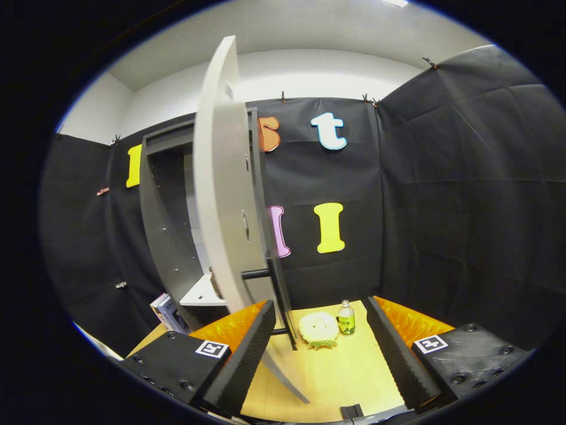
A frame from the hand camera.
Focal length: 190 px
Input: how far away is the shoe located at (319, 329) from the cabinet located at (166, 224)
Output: roughly 0.761 m
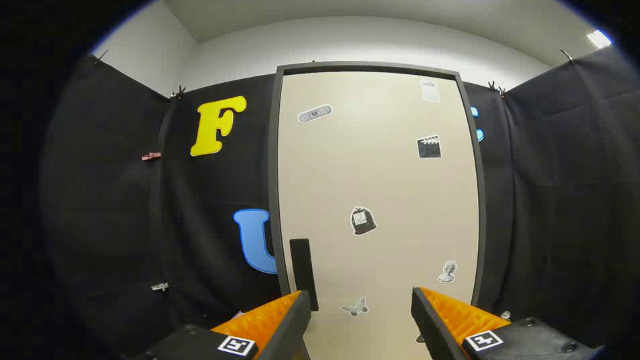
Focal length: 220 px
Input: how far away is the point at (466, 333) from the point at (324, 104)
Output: roughly 0.415 m
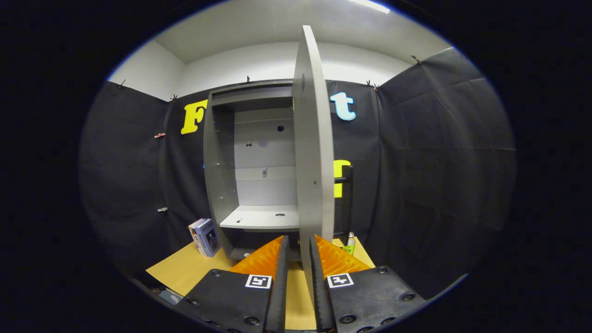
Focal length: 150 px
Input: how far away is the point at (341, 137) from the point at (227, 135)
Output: roughly 0.729 m
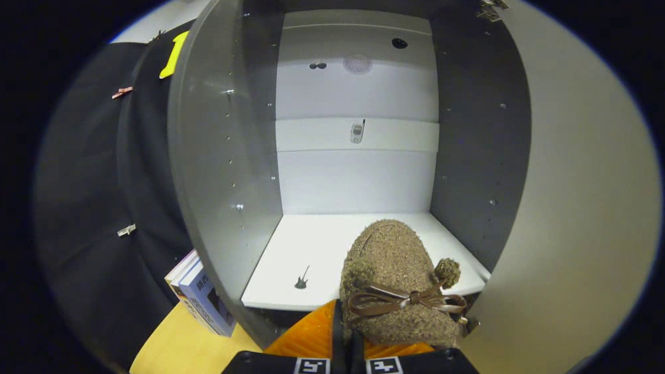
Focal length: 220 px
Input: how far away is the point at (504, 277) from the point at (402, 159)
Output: roughly 0.333 m
